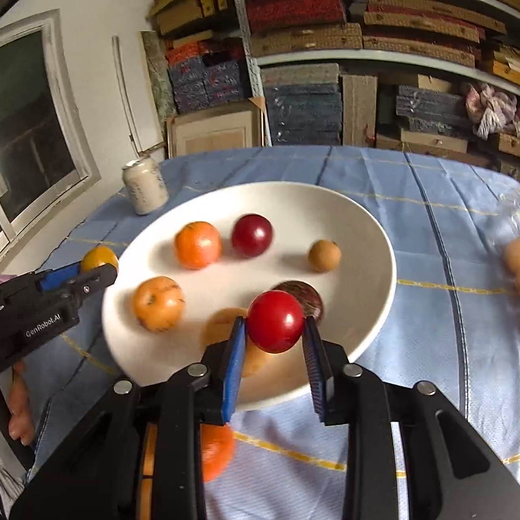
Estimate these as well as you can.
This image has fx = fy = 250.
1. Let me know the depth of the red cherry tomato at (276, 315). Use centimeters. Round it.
11
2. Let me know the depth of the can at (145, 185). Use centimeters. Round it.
34
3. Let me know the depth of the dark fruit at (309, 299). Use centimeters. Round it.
16
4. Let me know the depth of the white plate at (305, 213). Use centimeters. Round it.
27
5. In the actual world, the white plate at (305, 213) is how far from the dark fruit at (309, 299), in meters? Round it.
0.13
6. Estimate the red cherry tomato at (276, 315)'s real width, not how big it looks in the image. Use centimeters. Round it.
3
